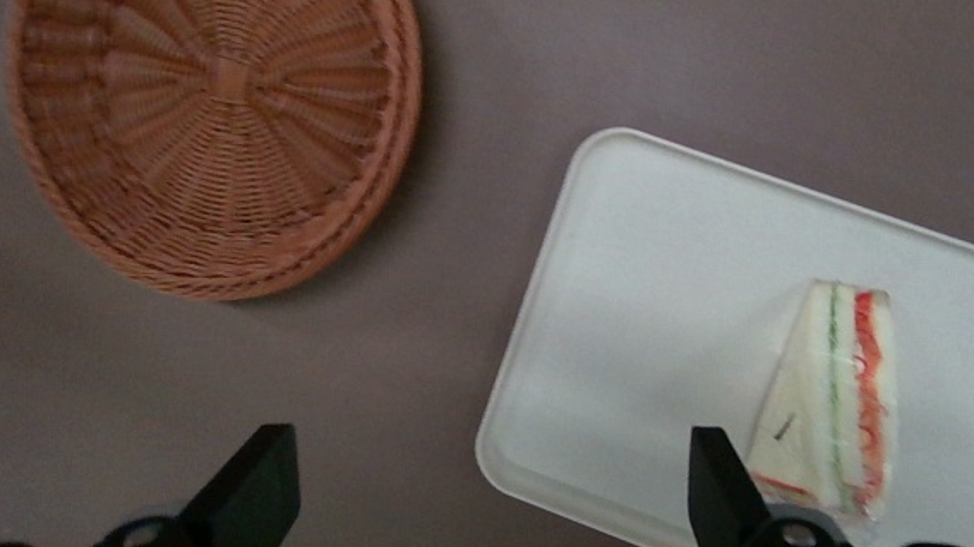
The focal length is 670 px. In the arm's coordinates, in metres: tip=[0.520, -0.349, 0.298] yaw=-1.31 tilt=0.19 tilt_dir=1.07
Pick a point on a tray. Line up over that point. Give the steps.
Tray: pixel (649, 299)
Going straight down, the gripper lands at: (587, 282)
Offset right in the image ≈ 0.041 m
Offset up in the image ≈ -0.011 m
Image right, in the arm's axes = (cos(yaw), sin(yaw)) = (cos(-1.31), sin(-1.31)) = (0.258, -0.966)
Image up, in the arm's axes = (-sin(yaw), cos(yaw)) = (0.966, 0.258)
Move = offset right · image right + offset up · image up = 0.041 · (0.258, -0.966) + (-0.011) · (0.966, 0.258) = (0.000, -0.042) m
Target = tip + move = (0.520, -0.349) + (0.000, -0.042) = (0.520, -0.391) m
Distance to move = √(0.000² + (-0.042)²) = 0.042 m
Lined up already (within 0.02 m)? 0.042 ≥ 0.02, so no
